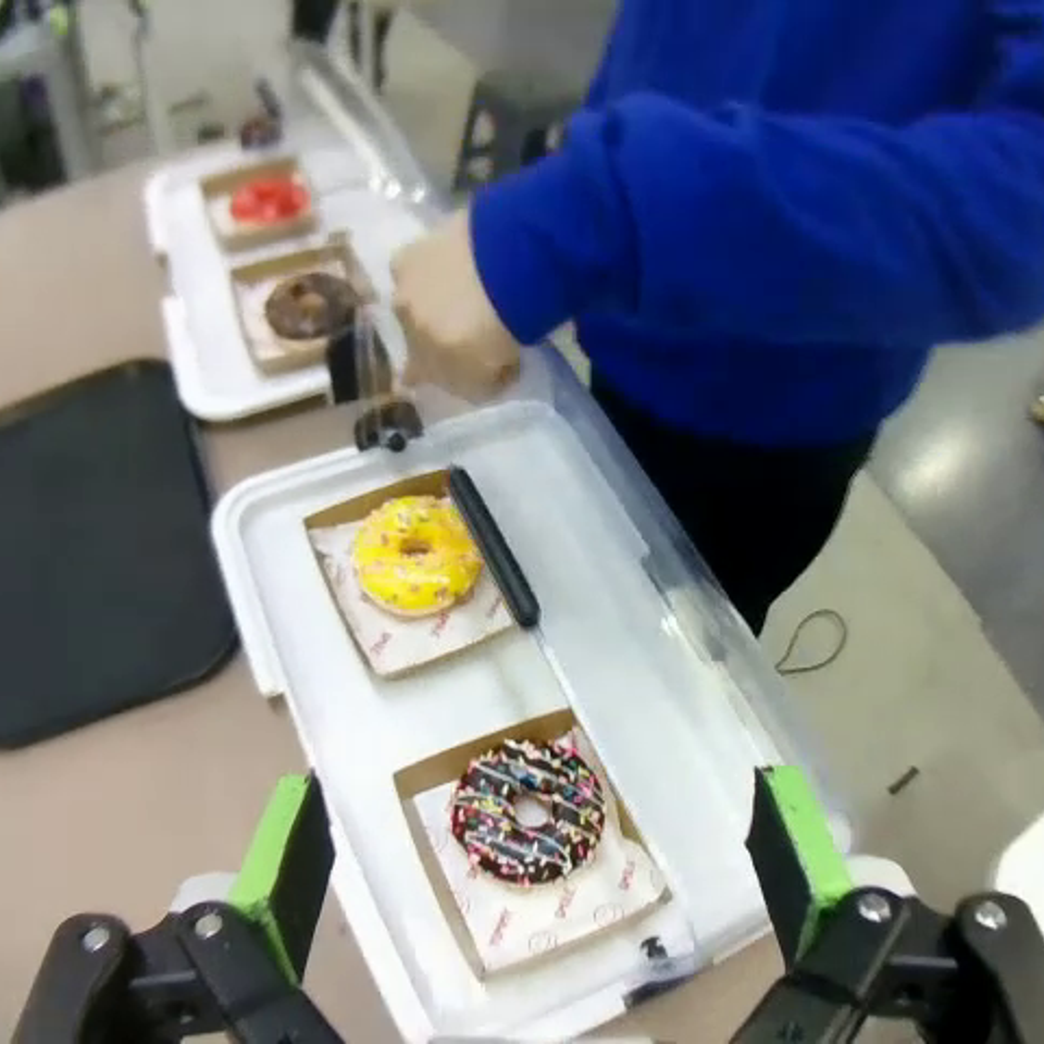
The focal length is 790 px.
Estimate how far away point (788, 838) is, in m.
0.111
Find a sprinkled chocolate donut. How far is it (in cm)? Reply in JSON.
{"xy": [518, 853], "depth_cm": 43.7}
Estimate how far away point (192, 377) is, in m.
0.628
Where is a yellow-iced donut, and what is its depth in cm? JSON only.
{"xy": [418, 560], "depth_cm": 54.4}
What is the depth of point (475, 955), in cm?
42.9
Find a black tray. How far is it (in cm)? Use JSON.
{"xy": [83, 610], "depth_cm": 51.4}
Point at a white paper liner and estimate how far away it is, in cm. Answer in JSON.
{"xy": [518, 925], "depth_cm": 44.4}
